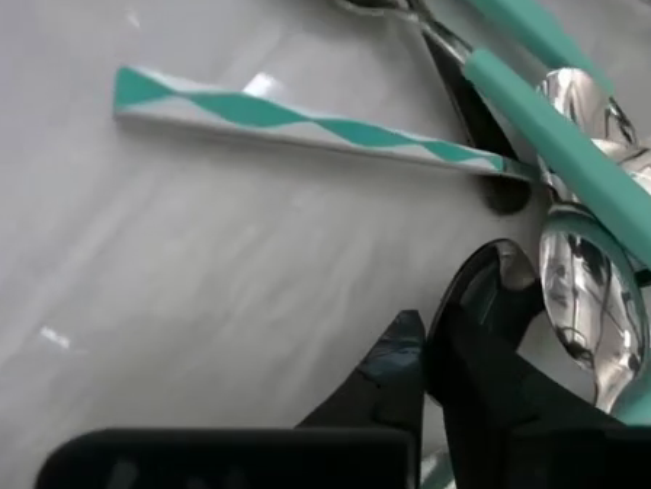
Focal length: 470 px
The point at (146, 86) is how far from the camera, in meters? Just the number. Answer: 0.104
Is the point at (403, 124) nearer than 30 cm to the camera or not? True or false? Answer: true
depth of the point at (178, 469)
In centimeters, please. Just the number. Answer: 3.7
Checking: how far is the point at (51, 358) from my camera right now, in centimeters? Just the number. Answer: 9.2
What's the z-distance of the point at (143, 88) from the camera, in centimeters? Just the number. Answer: 10.4
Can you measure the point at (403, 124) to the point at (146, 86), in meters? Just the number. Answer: 0.064
